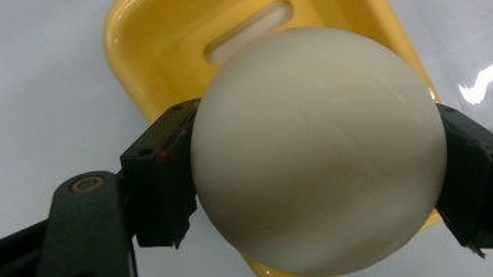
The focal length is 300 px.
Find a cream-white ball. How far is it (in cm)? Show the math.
Pixel: (319, 141)
Endpoints: (191, 151), (444, 151)
Size in pixels = 444 - 191 = 253 px
Real size ≈ 6.3 cm
Distance = focal length · real size / size in pixels = 300 · 6.3 / 253 = 7.5 cm
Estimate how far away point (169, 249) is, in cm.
15.6
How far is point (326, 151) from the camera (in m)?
0.069
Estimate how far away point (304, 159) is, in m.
0.069
